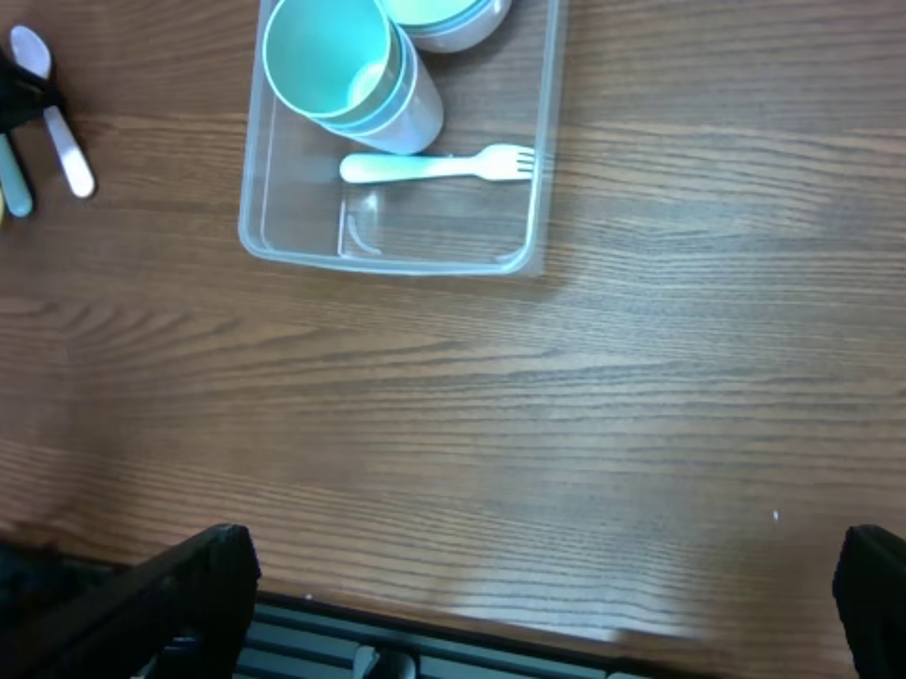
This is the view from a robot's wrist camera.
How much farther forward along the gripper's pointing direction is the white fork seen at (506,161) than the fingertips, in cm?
36.6 centimeters
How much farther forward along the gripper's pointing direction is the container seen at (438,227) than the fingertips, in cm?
37.1 centimeters
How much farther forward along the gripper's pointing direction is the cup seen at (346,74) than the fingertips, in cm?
34.7 centimeters
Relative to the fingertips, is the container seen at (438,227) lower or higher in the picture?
Higher
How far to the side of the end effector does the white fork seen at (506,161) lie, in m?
0.023 meters left
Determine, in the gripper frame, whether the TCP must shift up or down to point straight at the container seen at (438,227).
Down
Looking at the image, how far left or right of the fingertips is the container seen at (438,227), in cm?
7.4 centimeters left
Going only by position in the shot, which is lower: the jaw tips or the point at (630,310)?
The jaw tips
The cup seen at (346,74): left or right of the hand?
Left
